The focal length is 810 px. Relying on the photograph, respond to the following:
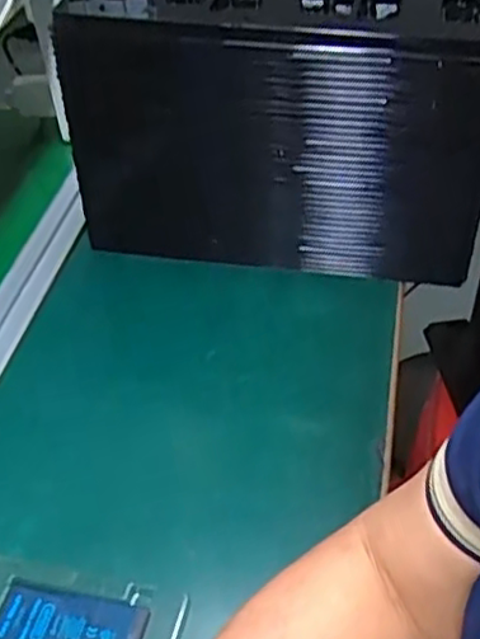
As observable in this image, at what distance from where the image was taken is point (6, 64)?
2.817 ft

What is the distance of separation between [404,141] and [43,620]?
1.442 feet

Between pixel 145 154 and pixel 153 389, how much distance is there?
0.636ft

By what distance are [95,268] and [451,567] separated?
45.2cm

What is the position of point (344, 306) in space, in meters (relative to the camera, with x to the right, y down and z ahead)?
(0.087, -0.010, 0.676)

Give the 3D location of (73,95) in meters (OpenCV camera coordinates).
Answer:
(-0.125, -0.167, 0.627)

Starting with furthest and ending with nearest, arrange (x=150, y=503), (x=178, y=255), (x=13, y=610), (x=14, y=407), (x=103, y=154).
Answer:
(x=178, y=255)
(x=103, y=154)
(x=14, y=407)
(x=150, y=503)
(x=13, y=610)

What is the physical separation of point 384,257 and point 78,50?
11.54 inches

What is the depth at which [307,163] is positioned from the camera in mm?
666

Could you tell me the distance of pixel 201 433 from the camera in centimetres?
59.3

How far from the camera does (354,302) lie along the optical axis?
0.677 m

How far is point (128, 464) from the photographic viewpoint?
1.872 feet

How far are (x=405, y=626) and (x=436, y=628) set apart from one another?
0.017 meters

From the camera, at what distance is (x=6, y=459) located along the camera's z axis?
563 millimetres

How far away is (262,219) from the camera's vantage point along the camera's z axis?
713 mm

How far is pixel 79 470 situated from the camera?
1.839 feet

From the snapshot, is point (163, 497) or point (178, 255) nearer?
point (163, 497)

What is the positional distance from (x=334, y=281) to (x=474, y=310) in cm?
41.4

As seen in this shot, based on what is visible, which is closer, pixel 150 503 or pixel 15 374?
pixel 150 503

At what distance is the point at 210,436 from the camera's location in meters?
0.590

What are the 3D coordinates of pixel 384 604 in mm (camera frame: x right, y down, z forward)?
(70, 138, 385)

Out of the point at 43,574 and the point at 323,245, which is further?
the point at 323,245

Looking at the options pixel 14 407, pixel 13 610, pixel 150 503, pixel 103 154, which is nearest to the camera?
pixel 13 610
